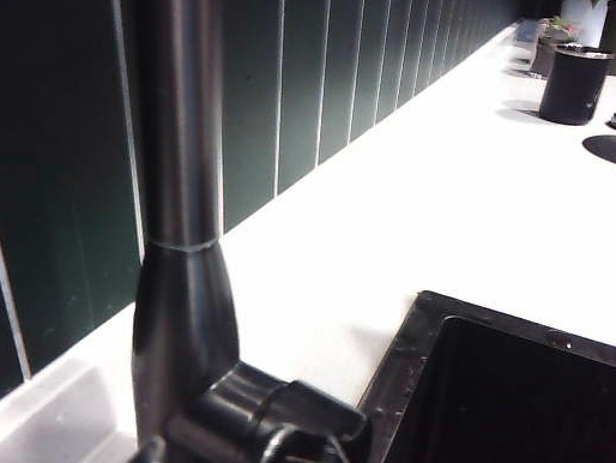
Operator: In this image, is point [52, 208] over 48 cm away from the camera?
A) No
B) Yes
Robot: A)
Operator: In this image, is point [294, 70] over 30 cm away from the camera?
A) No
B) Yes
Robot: B)
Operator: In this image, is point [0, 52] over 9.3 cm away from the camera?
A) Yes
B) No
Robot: A)
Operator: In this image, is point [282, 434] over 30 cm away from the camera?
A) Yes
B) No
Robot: B)
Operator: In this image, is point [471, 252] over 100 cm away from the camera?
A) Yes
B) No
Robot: B)
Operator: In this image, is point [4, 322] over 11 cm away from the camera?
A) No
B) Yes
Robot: B)
